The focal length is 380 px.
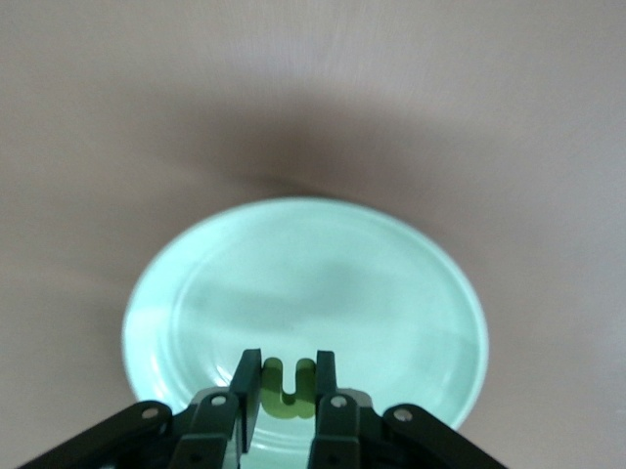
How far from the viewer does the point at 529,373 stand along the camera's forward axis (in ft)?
0.779

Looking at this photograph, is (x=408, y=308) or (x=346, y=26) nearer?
(x=346, y=26)

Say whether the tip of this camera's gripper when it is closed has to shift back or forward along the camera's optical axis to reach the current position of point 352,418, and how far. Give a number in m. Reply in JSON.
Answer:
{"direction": "back", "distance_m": 0.054}

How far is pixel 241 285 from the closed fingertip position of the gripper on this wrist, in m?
0.067

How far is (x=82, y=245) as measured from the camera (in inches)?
8.35

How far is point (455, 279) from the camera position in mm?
187

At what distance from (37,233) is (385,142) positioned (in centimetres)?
19.7

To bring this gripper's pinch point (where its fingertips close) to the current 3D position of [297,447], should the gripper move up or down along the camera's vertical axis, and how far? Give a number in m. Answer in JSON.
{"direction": "down", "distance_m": 0.082}

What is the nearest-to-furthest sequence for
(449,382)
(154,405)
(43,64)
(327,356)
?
(154,405), (327,356), (43,64), (449,382)

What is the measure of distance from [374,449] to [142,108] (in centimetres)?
17.7

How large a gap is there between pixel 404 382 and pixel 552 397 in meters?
0.101

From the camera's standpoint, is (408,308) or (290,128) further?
(408,308)

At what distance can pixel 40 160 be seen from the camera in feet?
0.639

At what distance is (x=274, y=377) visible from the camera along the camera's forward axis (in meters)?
0.152

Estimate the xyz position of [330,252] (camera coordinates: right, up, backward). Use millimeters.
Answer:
(8, -9, -204)

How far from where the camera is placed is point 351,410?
114mm

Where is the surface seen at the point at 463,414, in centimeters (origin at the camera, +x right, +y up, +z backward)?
(8.5, -10.3, -21.7)

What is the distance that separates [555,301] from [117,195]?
0.252 metres

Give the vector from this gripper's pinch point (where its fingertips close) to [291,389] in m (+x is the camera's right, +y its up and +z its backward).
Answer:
(-0.004, -0.036, -0.071)

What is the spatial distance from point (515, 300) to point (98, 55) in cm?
25.4

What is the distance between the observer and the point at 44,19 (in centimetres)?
17.1

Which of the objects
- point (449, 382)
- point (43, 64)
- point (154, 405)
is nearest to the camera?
point (154, 405)

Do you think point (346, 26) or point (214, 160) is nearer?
point (346, 26)

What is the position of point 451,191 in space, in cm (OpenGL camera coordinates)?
(7.0, 2.3, -19.6)

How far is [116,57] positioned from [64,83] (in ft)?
0.100

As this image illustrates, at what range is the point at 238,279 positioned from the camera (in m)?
0.212

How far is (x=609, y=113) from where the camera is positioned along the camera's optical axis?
0.179 m
